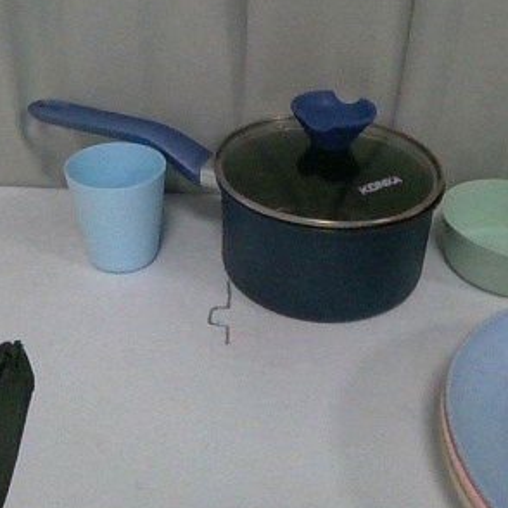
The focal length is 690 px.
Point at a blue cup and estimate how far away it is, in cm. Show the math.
Location: (121, 235)
Endpoints: (114, 142), (114, 272)
Size in the image = 272 - 142 = 130 px
Real size ~ 10.4 cm
Distance = focal length * real size / size in the image = 690 * 10.4 / 130 = 55.2 cm
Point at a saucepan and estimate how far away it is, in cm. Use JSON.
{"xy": [348, 253], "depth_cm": 46.7}
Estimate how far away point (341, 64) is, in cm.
56.7
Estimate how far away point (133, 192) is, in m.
0.51
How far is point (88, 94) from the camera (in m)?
0.58
